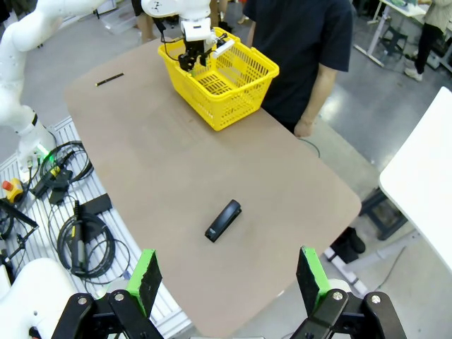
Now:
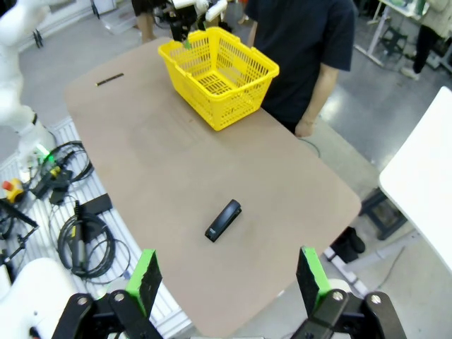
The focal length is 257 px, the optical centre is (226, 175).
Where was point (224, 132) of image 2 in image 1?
[224, 132]
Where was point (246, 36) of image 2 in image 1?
[246, 36]
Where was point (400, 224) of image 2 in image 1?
[401, 225]
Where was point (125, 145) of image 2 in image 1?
[125, 145]
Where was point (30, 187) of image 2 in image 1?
[30, 187]
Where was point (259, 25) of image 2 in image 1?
[257, 26]
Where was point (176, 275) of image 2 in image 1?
[175, 275]
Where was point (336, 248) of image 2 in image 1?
[336, 248]
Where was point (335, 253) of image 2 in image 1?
[335, 254]
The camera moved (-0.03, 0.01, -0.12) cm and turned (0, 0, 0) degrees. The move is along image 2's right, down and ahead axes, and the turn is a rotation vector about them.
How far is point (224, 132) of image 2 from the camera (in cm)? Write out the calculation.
Match in image 1: (224, 132)
Lens distortion: small
Corrected for the turn = (224, 132) rotated by (0, 0, 0) degrees = (224, 132)
Disparity in x = 224 - 224 = 0 px, too small to triangulate
Estimated depth ≈ 83.3 cm
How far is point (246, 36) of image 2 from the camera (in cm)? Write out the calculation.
Match in image 1: (246, 36)
Lens distortion: too large to triangulate
Estimated depth ≈ 277.1 cm
